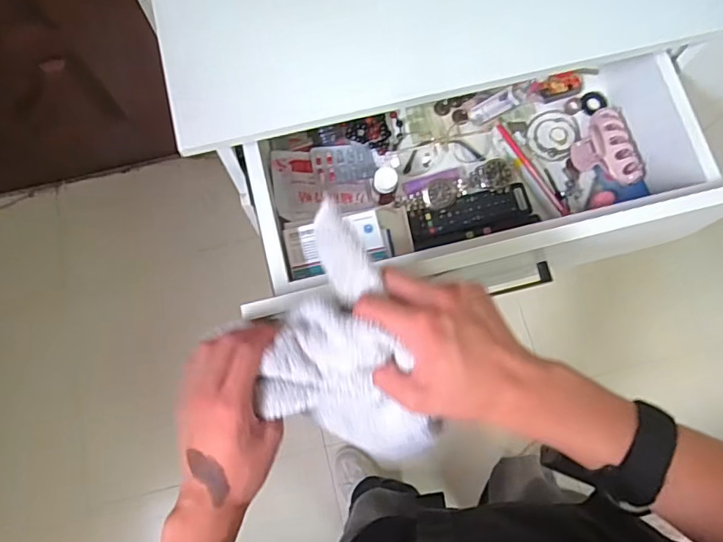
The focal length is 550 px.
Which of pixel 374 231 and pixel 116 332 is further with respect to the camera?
pixel 116 332

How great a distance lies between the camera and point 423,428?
0.44m

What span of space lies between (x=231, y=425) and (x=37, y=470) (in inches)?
53.31

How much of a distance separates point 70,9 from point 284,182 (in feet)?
3.14

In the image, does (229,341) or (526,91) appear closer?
(229,341)

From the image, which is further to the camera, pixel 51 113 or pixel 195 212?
pixel 195 212

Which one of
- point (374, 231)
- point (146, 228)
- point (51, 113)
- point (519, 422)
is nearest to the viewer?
point (519, 422)

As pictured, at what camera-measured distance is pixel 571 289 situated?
163.7 cm

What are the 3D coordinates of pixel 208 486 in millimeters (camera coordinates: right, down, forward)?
(-111, 157, 399)

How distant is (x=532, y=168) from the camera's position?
0.72 m

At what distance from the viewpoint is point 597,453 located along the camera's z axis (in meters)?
0.35

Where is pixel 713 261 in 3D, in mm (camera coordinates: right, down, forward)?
(990, -28, 1552)

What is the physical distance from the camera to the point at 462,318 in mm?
370

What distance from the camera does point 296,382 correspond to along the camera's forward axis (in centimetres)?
40.9

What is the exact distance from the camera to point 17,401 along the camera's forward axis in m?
1.53

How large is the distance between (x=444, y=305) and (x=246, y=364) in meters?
0.15

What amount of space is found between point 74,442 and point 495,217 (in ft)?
4.34

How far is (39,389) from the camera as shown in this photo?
153.5 centimetres

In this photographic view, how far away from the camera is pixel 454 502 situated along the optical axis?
1.40 meters

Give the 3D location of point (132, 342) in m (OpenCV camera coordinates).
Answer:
(-0.696, 0.218, 1.670)

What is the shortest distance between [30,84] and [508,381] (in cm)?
132.8

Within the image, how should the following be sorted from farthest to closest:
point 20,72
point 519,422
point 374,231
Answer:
point 20,72 → point 374,231 → point 519,422

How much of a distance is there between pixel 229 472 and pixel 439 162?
0.47 metres
